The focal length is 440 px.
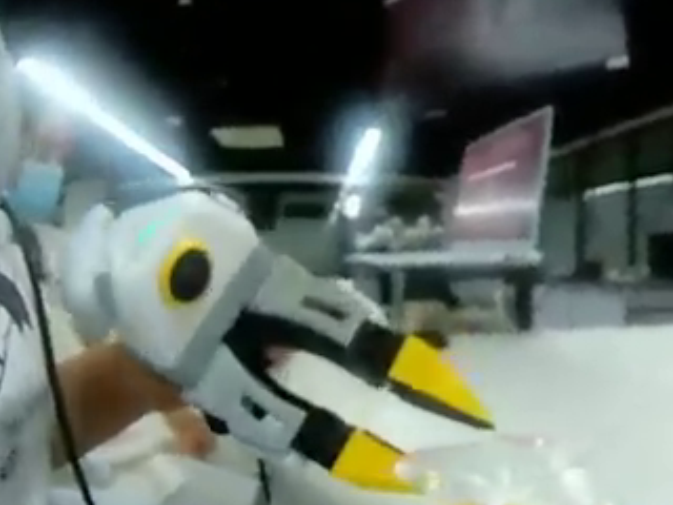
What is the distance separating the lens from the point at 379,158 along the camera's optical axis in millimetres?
5454

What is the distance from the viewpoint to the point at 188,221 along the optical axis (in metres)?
0.189

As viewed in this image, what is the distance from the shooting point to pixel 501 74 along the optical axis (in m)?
0.728

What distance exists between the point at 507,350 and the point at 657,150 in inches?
163.46

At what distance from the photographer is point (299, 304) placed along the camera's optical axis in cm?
21.0

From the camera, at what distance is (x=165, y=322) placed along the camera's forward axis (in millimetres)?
184

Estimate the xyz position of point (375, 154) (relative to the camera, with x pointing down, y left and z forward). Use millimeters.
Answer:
(-1214, -443, 5465)

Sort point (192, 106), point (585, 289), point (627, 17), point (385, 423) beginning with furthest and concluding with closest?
point (192, 106), point (585, 289), point (627, 17), point (385, 423)

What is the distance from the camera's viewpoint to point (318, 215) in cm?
535.8

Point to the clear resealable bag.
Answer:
(541, 489)

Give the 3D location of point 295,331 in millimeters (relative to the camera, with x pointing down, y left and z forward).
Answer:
(36, 20, 208)

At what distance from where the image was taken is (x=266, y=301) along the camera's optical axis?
216mm

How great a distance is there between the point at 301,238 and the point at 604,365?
491.0cm

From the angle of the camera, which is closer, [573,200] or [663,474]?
[663,474]

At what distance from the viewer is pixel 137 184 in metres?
5.203

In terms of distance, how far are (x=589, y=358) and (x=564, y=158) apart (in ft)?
15.992

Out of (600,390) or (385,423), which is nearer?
(385,423)

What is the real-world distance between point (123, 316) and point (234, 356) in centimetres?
5.9
